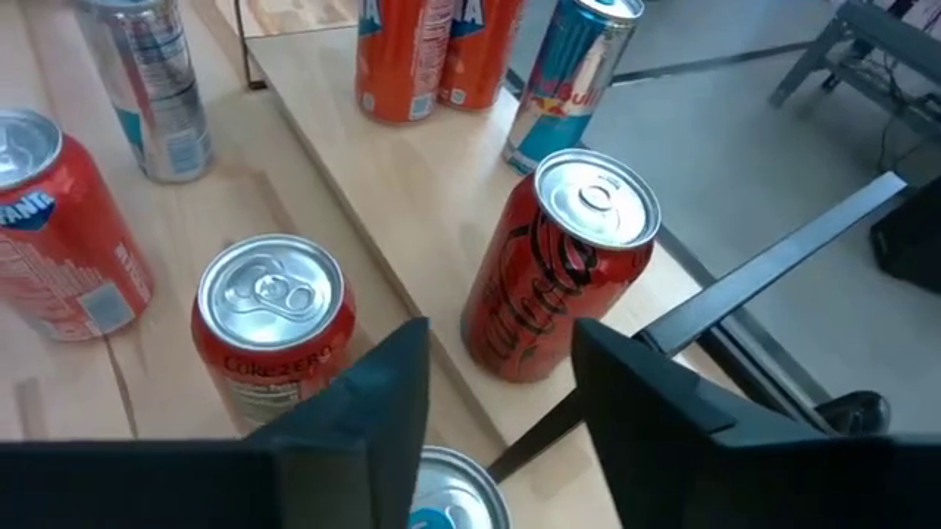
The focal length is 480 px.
<question>As the camera sees it, on which side, left or right, is the red can at (569,250) free to be touched without a sideways swipe also catching the orange can at (403,24)?
(A) left (B) right</question>
<answer>(B)</answer>
<question>If you traced a finger across the picture starting from its left side, would it hit the orange can at (403,24) after the red can at (569,250)?
(A) no (B) yes</question>
<answer>(A)</answer>
<question>Using screen coordinates where y increases downward, is the dy needed to move a cursor from the blue can at (590,31) to the red can at (569,250) positive or negative?
(A) positive (B) negative</question>
<answer>(A)</answer>
<question>Which gripper side, right or left, should face the blue can at (590,31) for a sideways push, as the camera sees it?
(A) left (B) right</question>
<answer>(B)</answer>
<question>Suppose you skip the blue can at (590,31) except when it is farther from the camera than the red can at (569,250). Do you skip the blue can at (590,31)?
(A) no (B) yes</question>
<answer>(A)</answer>
